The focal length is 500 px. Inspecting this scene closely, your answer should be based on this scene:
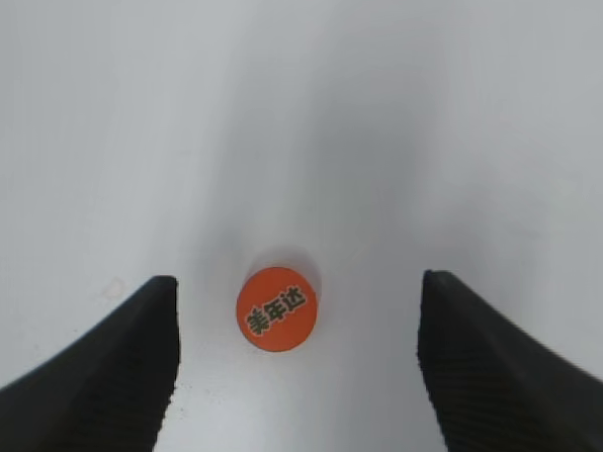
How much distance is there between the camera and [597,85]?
0.184m

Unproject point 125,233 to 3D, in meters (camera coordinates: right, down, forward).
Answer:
(-0.063, 0.002, 0.179)

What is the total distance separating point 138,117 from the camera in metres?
0.179

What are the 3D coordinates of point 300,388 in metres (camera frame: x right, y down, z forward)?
(0.000, 0.058, 0.181)

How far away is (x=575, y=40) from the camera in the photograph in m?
0.184

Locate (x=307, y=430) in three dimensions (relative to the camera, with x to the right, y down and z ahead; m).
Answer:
(0.002, 0.073, 0.180)

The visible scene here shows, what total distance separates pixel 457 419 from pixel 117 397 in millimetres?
64

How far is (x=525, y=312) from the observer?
183mm

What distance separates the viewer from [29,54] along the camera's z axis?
178 mm

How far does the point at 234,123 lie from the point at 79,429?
0.128 metres

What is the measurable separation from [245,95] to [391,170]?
0.060m

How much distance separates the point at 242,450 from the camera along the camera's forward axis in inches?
7.08

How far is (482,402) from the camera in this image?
8.8 cm

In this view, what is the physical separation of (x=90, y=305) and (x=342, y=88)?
0.391 feet

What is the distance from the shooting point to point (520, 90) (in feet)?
0.602

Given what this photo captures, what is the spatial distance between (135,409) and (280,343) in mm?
84

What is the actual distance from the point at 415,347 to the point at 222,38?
0.435 ft

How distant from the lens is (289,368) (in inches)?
7.10
